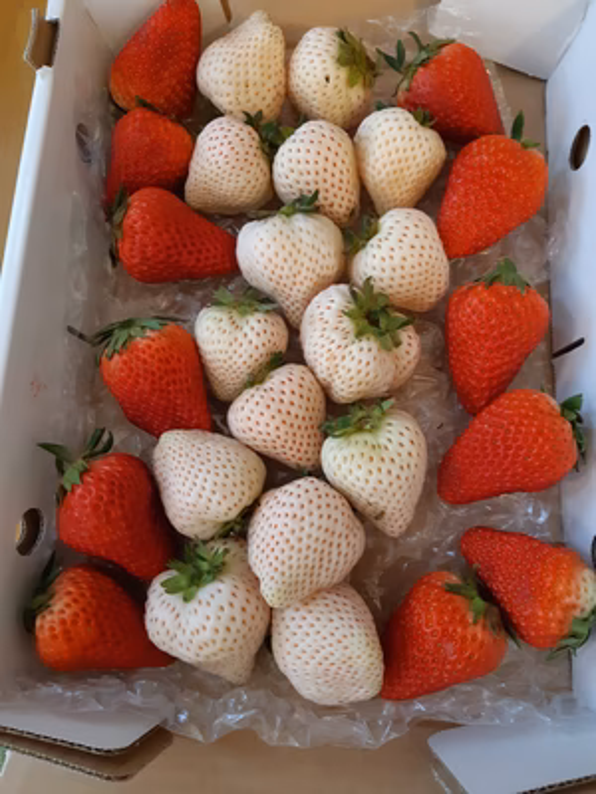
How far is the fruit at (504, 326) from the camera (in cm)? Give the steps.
Endpoints: (451, 381), (547, 303)
Physical size ~ 5.5 cm
Apparent size = sqrt((547 - 451)**2 + (381 - 303)**2) = 124 px
Focal length ~ 600 px
Distance from the camera = focal length * physical size / apparent size = 600 * 5.5 / 124 = 26.6 cm
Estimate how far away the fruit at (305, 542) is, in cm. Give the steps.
Endpoints: (251, 570), (359, 519)
Physical size ~ 4.7 cm
Apparent size = sqrt((359 - 251)**2 + (570 - 519)**2) = 119 px
Distance from the camera = focal length * physical size / apparent size = 600 * 4.7 / 119 = 23.7 cm
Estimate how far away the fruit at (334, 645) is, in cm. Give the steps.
Endpoints: (340, 584), (340, 706)
Physical size ~ 4.8 cm
Apparent size = 706 - 584 = 122 px
Distance from the camera = focal length * physical size / apparent size = 600 * 4.8 / 122 = 23.6 cm
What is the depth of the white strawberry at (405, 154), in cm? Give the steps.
Endpoints: (384, 108), (384, 213)
Physical size ~ 4.9 cm
Apparent size = 213 - 108 = 105 px
Distance from the camera = focal length * physical size / apparent size = 600 * 4.9 / 105 = 28.0 cm
